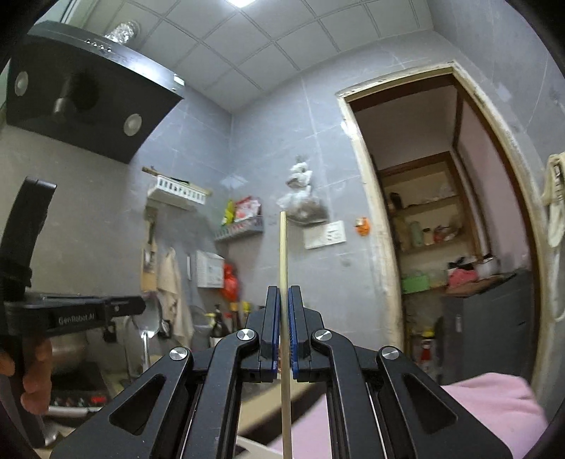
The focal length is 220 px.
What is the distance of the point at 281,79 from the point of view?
117.2 cm

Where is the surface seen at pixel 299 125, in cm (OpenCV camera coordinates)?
(10.5, -58.5, 104.7)

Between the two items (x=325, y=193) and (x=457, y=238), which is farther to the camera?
(x=457, y=238)

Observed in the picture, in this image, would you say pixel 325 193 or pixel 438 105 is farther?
pixel 438 105

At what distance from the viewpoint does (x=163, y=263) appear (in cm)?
80.4

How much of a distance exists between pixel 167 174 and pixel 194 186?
180 millimetres

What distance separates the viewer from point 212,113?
4.118ft

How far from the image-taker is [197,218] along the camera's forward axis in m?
1.026

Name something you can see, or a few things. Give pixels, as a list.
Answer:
- wooden chopstick (283, 254)

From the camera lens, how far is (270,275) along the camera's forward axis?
97.5 centimetres

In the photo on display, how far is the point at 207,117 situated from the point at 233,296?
1112mm

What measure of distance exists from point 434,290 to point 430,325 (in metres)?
0.323

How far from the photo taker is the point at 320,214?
2.786ft

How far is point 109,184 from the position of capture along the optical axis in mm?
655

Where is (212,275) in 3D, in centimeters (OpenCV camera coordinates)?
(-30.6, 17.7, 93.4)

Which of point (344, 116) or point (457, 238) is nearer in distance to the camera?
point (344, 116)

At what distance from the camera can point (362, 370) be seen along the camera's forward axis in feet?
0.207

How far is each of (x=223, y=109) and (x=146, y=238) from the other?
112.5 centimetres
